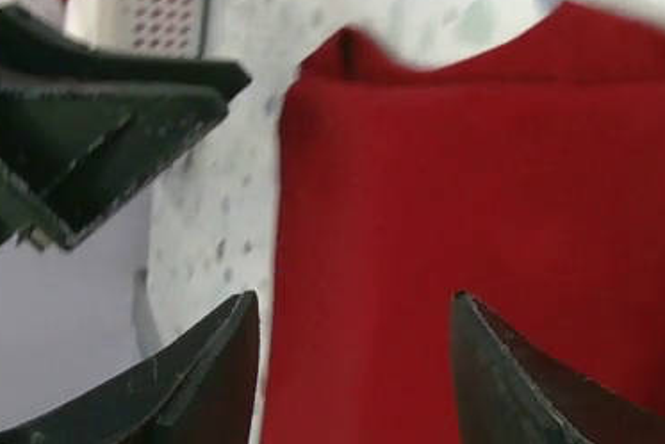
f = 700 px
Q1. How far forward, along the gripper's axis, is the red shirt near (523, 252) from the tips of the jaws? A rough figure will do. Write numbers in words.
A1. Four centimetres.

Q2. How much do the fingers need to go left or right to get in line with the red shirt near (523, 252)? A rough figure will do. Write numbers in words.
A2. Right: five centimetres.

